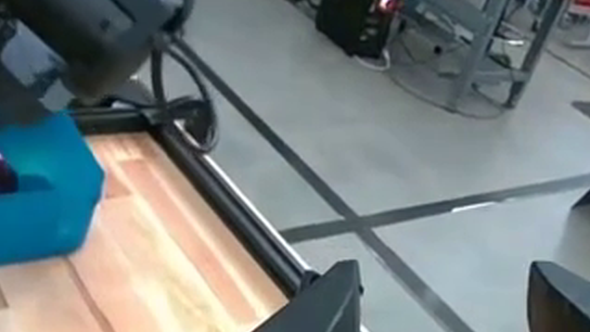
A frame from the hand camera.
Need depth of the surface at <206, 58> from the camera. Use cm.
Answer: ~307 centimeters
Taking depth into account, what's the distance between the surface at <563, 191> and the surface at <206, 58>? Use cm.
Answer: ~187 centimeters
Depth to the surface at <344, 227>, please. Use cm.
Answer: ~212 centimeters
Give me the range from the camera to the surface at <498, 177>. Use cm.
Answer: ~278 centimeters
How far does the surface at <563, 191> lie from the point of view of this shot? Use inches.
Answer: ~111 inches
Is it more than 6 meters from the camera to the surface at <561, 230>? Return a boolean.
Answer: false
